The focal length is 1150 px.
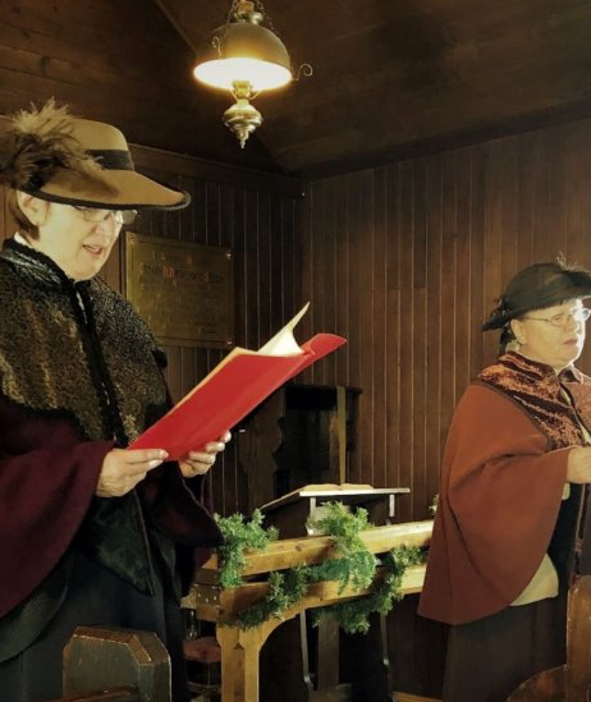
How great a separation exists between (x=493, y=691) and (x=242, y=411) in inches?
56.9

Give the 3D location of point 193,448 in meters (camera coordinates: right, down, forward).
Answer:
(-0.18, 0.17, 2.06)

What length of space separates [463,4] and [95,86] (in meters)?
1.60

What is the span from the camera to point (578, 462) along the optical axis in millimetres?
2838

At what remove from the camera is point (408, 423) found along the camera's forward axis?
5375 mm

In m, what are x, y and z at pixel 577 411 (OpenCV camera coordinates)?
(0.80, 0.17, 3.25)

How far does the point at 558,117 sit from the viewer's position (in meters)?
4.86

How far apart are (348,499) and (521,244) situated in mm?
1344

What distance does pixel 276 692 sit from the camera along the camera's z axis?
446cm

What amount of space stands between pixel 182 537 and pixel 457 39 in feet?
10.4

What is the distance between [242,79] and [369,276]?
1.73m

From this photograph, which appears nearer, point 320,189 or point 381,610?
point 381,610

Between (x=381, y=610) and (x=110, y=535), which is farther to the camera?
(x=381, y=610)

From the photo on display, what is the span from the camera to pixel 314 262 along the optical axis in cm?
585

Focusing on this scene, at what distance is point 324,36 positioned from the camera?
5.09 m

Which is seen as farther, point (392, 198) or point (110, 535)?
point (392, 198)

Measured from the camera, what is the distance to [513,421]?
10.1 ft

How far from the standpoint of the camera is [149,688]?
52.5 inches

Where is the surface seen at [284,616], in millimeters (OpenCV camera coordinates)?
(-33, 799, 3419)

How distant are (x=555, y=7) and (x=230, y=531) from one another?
2.42 m

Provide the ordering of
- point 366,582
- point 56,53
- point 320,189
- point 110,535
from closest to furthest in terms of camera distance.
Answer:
point 110,535 < point 366,582 < point 56,53 < point 320,189

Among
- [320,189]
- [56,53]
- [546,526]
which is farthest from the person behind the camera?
[320,189]

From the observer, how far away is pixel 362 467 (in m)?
5.58
